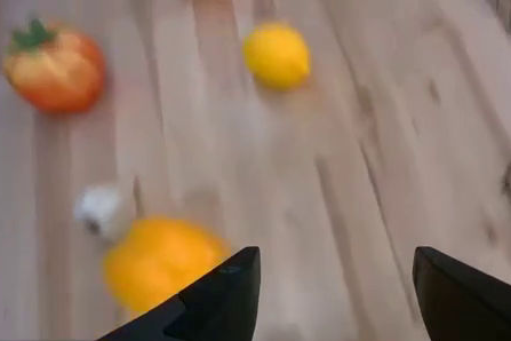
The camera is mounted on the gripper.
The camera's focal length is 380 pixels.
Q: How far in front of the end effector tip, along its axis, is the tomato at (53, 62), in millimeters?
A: 239 millimeters.
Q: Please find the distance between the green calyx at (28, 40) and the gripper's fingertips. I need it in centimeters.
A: 36.2 centimeters.
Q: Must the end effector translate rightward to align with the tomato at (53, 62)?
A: No.
